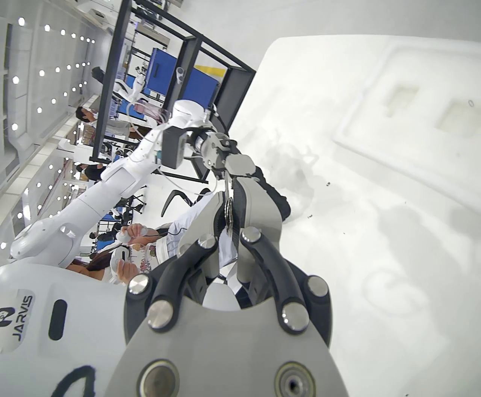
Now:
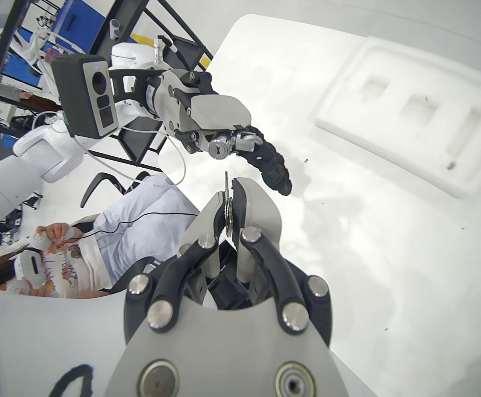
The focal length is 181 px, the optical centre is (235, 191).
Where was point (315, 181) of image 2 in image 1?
[337, 206]
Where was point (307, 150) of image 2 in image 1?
[329, 173]
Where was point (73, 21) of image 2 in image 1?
[158, 69]
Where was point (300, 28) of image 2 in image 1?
[325, 41]
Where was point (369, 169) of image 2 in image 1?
[400, 196]
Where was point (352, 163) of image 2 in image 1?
[379, 187]
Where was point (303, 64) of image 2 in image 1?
[328, 79]
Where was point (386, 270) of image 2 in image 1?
[415, 324]
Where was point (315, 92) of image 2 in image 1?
[339, 108]
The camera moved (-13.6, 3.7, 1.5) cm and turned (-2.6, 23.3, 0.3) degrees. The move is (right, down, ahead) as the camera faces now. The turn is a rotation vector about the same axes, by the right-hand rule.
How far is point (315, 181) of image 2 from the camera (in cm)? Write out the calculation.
In image 1: (337, 206)
Lens distortion: small
With the camera's turn undone = (337, 206) rotated by (2.6, -23.3, -0.3) degrees = (254, 196)
Disparity in x = 254 - 315 = -61 px
Pixels from centre = 254 - 235 = 19 px
Depth = (focal length × move right - pixels from centre × move ahead) / disparity = (181 × (-13.6) - 19 × 1.5) / (-61) = (-2461.6 - 28.5) / (-61) = -2490.1 / (-61) = 40.8 cm
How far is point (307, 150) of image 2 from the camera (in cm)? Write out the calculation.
In image 1: (329, 173)
Lens distortion: small
With the camera's turn undone = (329, 173) rotated by (2.6, -23.3, -0.3) degrees = (248, 167)
Disparity in x = 248 - 307 = -59 px
Pixels from centre = 248 - 235 = 13 px
Depth = (focal length × move right - pixels from centre × move ahead) / disparity = (181 × (-13.6) - 13 × 1.5) / (-59) = (-2461.6 - 19.5) / (-59) = -2481.1 / (-59) = 42.1 cm
